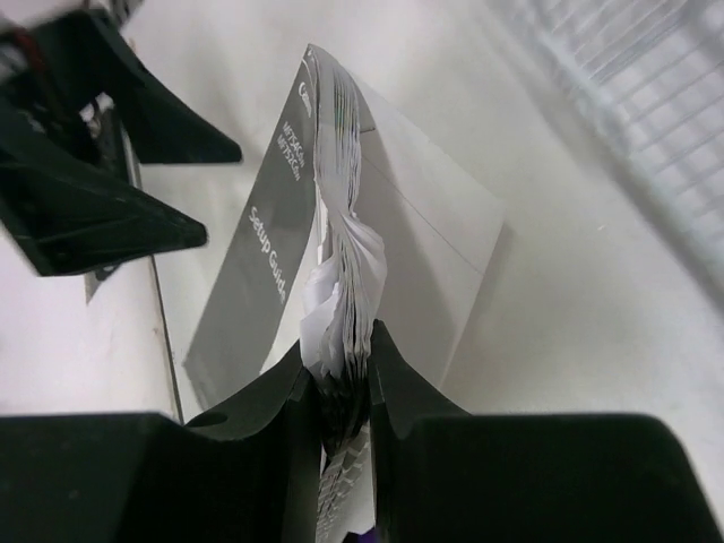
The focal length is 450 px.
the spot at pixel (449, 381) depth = 23.8 cm.
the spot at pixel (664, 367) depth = 18.4 cm.
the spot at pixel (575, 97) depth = 21.9 cm.
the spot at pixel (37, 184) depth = 20.8 cm.
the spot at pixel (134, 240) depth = 23.8 cm.
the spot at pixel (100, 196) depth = 21.7 cm.
